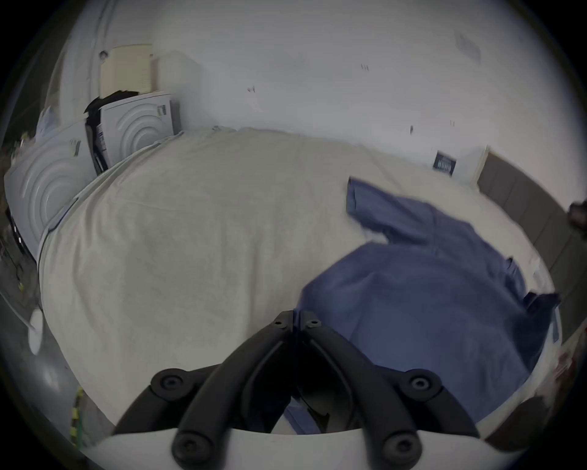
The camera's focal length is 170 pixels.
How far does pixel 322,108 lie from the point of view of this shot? 811 mm
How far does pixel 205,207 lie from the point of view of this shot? 260 mm
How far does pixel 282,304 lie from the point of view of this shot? 162 mm
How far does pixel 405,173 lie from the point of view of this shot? 525 mm
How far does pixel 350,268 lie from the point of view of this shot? 190 mm
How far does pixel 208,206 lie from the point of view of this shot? 263 mm
